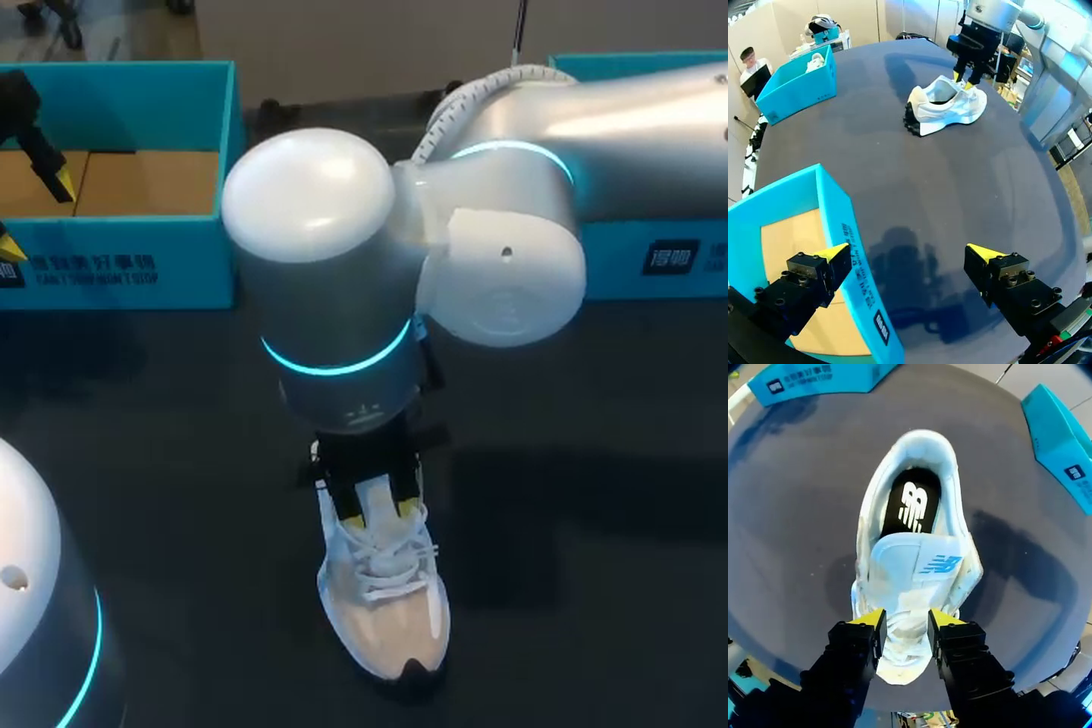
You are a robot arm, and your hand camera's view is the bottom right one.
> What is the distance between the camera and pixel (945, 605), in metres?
0.117 m.
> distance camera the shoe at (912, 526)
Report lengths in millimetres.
173 mm.
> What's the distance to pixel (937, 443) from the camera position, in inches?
3.9 in.
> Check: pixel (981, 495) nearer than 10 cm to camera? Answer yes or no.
No.
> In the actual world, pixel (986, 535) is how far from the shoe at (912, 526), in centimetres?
12.8 cm.
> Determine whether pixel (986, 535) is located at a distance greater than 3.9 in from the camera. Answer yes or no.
Yes.
